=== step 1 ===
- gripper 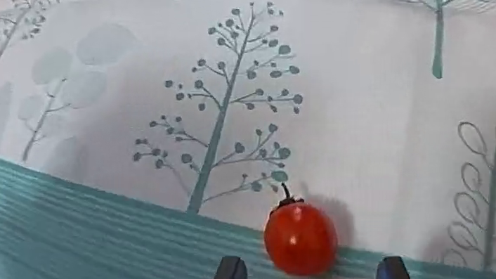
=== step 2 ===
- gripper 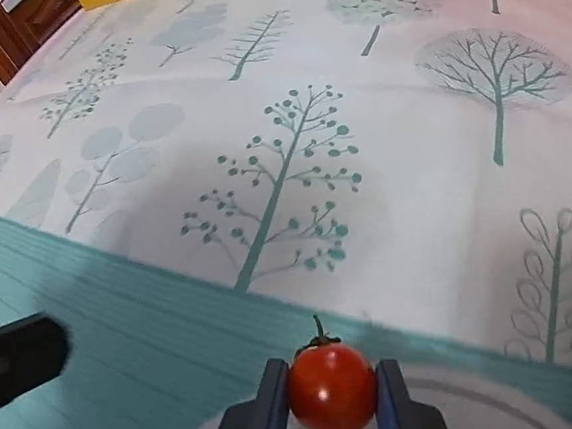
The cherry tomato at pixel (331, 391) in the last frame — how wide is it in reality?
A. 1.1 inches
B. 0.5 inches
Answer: A.
